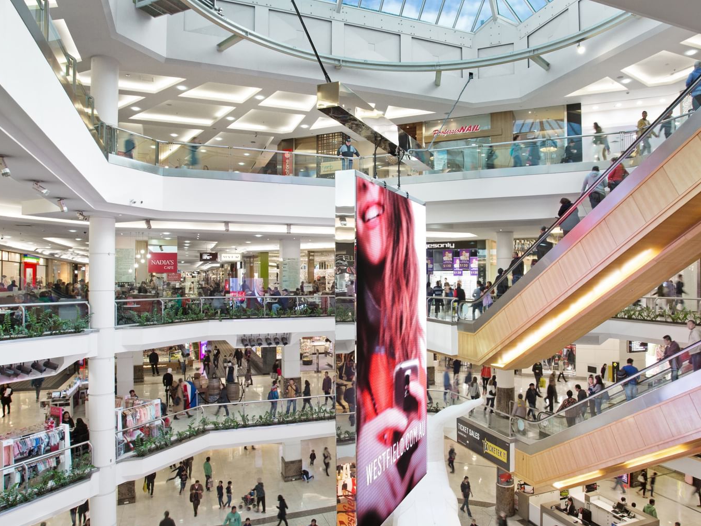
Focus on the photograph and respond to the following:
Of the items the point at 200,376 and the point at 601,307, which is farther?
the point at 200,376

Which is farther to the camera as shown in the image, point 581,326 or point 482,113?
point 482,113

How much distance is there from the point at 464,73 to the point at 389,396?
15652mm

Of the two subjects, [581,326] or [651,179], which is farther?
[581,326]

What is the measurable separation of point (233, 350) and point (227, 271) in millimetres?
14943

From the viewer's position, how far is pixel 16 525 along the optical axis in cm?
979

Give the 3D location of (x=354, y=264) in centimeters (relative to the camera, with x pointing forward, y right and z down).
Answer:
(459, 4, 1)

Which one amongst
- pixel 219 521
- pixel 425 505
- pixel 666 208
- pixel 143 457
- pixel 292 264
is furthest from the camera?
pixel 292 264

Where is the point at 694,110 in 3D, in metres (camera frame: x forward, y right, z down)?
(7.34, 4.88, -2.16)

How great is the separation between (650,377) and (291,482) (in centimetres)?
1241

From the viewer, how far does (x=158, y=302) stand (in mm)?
13833

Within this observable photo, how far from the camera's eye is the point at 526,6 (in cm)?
1845

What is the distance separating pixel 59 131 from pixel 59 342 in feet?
19.0

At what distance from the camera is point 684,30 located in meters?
12.1

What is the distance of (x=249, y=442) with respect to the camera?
14746mm

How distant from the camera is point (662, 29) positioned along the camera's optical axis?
37.6 feet

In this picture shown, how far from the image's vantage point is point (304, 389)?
2151cm

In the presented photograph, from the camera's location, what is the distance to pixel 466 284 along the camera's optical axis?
24.5 meters

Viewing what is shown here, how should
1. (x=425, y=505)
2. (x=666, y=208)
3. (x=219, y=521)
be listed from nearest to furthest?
(x=666, y=208) → (x=425, y=505) → (x=219, y=521)

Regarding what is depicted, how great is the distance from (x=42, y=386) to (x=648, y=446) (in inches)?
1040

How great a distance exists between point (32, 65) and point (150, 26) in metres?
8.18

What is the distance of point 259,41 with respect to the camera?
1288 centimetres

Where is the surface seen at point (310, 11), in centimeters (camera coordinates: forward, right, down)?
(1694, -122, -777)
